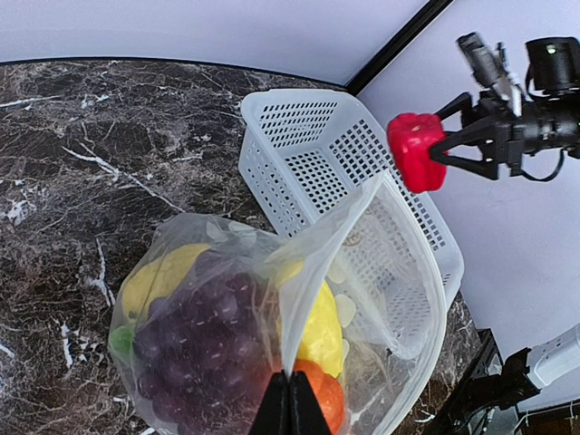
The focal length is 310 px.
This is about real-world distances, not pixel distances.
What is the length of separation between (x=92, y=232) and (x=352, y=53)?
2.211ft

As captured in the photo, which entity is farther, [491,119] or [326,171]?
[326,171]

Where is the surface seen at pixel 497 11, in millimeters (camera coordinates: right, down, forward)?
(489, -469, 475)

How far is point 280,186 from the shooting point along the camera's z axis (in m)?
0.35

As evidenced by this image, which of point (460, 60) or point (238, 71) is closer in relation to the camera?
point (238, 71)

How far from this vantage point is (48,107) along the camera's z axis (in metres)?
0.30

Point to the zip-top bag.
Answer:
(208, 272)

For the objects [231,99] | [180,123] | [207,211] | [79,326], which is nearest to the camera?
[79,326]

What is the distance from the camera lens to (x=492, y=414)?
1.451 ft

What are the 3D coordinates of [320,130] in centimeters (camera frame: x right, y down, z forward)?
(6.4, -14.7, 50.5)

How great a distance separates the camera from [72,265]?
0.820 feet

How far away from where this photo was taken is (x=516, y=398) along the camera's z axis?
350mm

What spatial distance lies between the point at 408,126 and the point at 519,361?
0.43m

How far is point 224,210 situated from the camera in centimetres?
37.7

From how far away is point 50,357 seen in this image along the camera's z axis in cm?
20.1

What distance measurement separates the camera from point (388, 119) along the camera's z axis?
757 mm

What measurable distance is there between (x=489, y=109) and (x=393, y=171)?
0.24 metres

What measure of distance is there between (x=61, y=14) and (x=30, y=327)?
0.40 m
